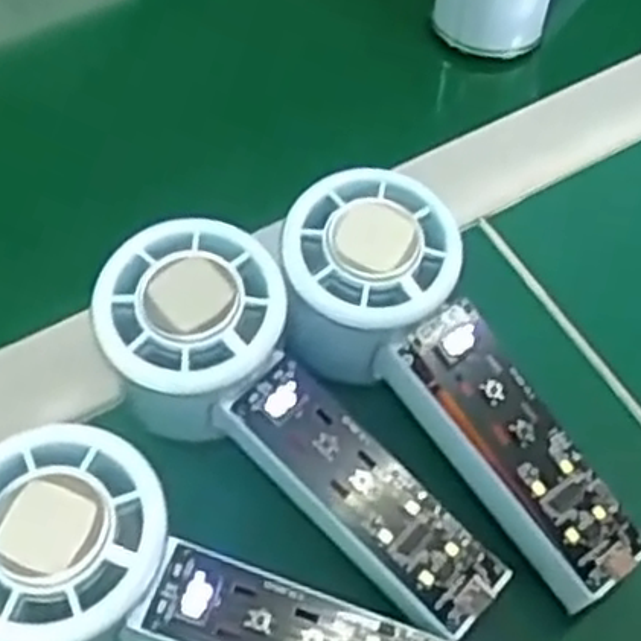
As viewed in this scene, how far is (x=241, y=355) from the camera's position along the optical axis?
293 millimetres

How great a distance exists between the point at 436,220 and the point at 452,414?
6.3cm

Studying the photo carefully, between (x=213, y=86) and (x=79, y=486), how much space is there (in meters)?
0.62

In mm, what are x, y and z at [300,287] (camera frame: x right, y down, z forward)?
(-6, -11, 301)

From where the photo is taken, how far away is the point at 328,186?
31.6 cm

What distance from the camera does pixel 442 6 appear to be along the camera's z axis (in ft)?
1.37

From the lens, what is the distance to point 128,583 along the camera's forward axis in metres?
0.26

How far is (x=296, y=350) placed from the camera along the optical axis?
0.34 metres

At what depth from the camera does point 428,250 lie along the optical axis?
12.20 inches

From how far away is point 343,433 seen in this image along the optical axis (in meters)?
0.30

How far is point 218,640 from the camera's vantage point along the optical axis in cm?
27.3

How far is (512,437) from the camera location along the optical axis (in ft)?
0.96

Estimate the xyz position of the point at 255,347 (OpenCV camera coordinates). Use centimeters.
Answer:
(-1.9, 0.7, 29.4)

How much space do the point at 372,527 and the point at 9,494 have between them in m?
0.10

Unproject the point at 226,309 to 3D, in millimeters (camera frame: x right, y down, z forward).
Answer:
(-28, -4, 297)

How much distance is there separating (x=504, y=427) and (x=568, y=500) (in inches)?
1.09

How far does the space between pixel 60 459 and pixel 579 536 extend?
5.82 inches

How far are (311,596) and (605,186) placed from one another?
215 millimetres
